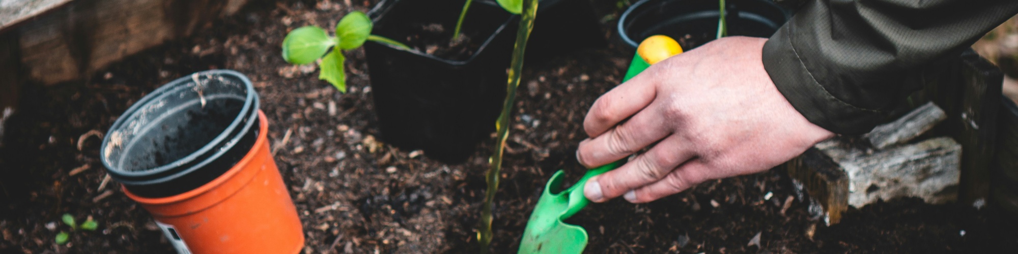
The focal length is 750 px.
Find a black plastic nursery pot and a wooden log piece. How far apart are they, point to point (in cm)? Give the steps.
Black plastic nursery pot: pixel (182, 133), depth ≈ 54.7 cm
Wooden log piece: pixel (899, 170), depth ≈ 56.7 cm
Gap in the image plane ≈ 53.5 cm
Depth gap = 56.7 - 54.7 = 2.0 cm
Total distance = √(gap in the image plane² + depth gap²) = √(53.5² + 2.0²) = 53.5 cm
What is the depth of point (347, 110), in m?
0.739
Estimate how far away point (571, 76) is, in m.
0.762
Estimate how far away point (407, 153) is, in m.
0.696
